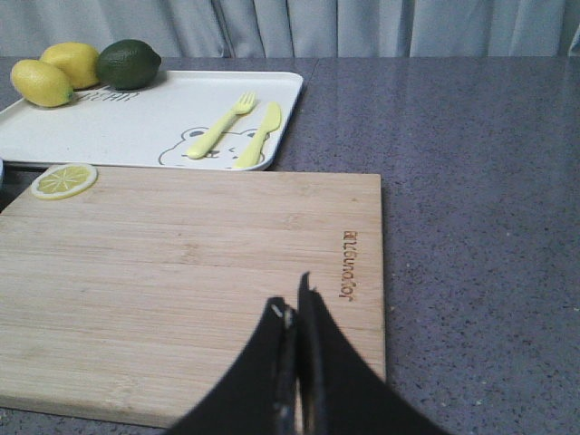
Query: Estimate how far from the lens the point at column 551, row 335 is. I need it in centimeters.
Result: The point at column 551, row 335 sits about 27.8 cm away.
Query: Estimate how far from the lens the point at column 527, row 111 is. I need it in centimeters.
Result: The point at column 527, row 111 sits about 52.4 cm away.
Query: Estimate how far from the lens the point at column 38, row 422 is. I need it in centimeters.
Result: The point at column 38, row 422 sits about 25.4 cm away.
Query: Estimate how far from the lens the point at column 305, row 76 is. I need it in centimeters.
Result: The point at column 305, row 76 sits about 66.2 cm away.
Query: Estimate how far from the lens the point at column 326, row 233 is. I need it in centimeters.
Result: The point at column 326, row 233 sits about 34.4 cm away.
Query: Estimate how far from the lens the point at column 217, row 51 is. I need it in centimeters.
Result: The point at column 217, row 51 sits about 76.2 cm away.
